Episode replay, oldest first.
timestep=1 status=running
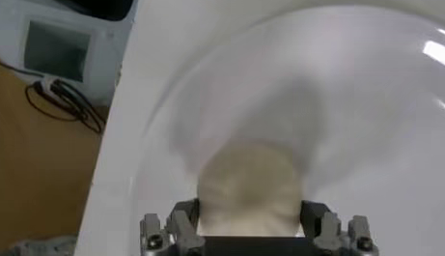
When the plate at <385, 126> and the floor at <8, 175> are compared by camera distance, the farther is the floor.
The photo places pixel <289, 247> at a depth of 155 mm.
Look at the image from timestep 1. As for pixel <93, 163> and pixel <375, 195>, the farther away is pixel <93, 163>.
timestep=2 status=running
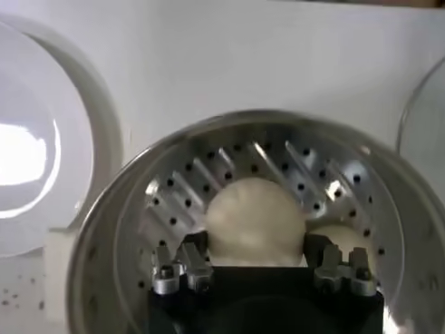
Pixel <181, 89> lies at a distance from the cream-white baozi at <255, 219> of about 249 mm.
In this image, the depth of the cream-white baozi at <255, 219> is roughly 219 mm.
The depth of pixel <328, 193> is 274 mm.
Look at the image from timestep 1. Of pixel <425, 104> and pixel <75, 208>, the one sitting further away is pixel <75, 208>.
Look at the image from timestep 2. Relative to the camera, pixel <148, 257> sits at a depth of 297 mm.
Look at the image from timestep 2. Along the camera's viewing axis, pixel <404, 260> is 274 mm out.
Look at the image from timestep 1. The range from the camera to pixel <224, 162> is 227 mm.
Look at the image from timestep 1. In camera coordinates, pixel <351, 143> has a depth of 244 mm.
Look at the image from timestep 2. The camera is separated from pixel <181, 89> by 406 mm.
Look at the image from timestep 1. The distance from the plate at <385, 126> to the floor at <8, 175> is 1193 mm.
